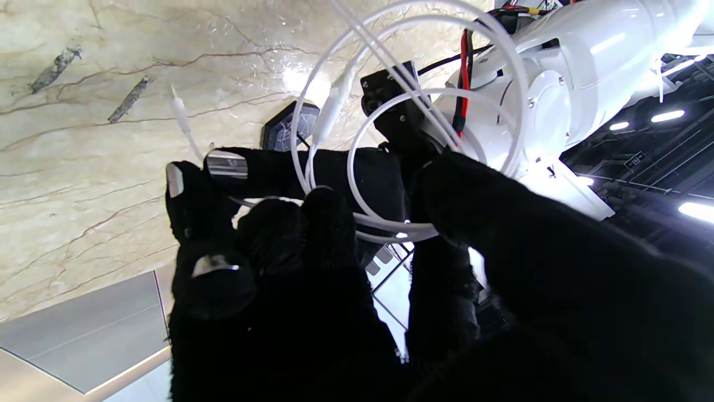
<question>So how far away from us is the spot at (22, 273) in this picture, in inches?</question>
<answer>about 11.9 inches</answer>
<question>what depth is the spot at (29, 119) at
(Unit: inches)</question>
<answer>about 8.0 inches</answer>
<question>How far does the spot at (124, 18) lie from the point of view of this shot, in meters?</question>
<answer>about 0.198 meters</answer>
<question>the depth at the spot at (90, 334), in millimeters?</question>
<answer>about 419 millimeters</answer>
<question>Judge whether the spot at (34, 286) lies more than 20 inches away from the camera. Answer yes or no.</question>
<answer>no</answer>
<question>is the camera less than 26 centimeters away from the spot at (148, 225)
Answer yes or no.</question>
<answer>no</answer>
